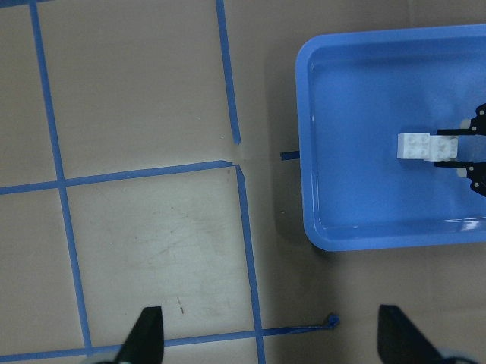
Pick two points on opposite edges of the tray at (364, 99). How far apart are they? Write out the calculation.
Physical span ≈ 26.6 cm
Edges: (389, 30), (401, 246)
Span in pixels = √((401 - 389)² + (246 - 30)²) = 216 px
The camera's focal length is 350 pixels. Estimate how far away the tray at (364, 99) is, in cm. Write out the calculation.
Depth = focal length × physical span / span in pixels = 350 × 26.6 / 216 = 43.1 cm
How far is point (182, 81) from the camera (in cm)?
46.0
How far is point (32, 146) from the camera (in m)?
0.47
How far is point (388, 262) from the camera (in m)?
0.48
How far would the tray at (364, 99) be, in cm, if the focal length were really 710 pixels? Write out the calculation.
Depth = focal length × physical span / span in pixels = 710 × 26.6 / 216 = 87.4 cm
